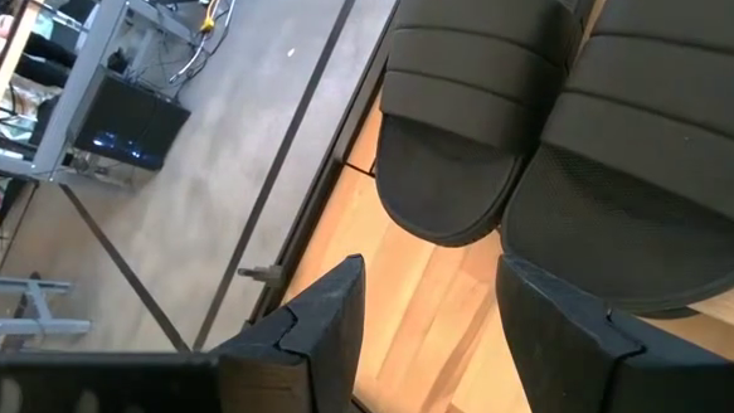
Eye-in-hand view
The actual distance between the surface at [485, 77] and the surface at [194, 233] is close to 2.3m.
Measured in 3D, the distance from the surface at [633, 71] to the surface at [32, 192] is 4.9m.
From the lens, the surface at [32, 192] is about 3.9m away.
